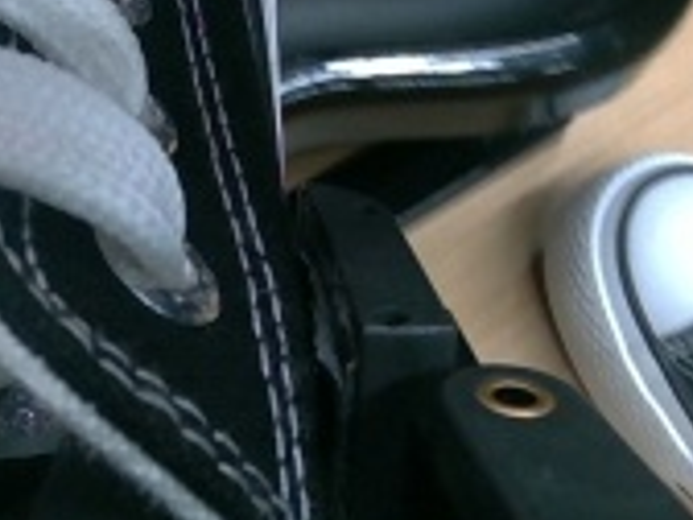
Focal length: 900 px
Query: Give the depth of the spot at pixel column 299, row 113 relative to the camera. [centimetres] Tell me briefly.
Result: It's roughly 19.7 cm from the lens.
Query: Give the depth of the spot at pixel column 484, row 484 relative to the camera. [centimetres] Tell me briefly.
Result: It's roughly 7.0 cm from the lens.
Query: Give the depth of the spot at pixel column 422, row 480 relative to the camera. [centimetres] Tell me briefly.
Result: It's roughly 8.2 cm from the lens.
Query: Give the depth of the spot at pixel column 365, row 26 relative to the camera. [centimetres] Tell me briefly.
Result: It's roughly 21.2 cm from the lens.
Query: Give the depth of the spot at pixel column 183, row 356 relative to the camera. [centimetres] Tell me briefly.
Result: It's roughly 7.3 cm from the lens.
Query: Give the depth of the spot at pixel column 575, row 249 relative to the camera. [centimetres] Tell me briefly.
Result: It's roughly 28.0 cm from the lens.
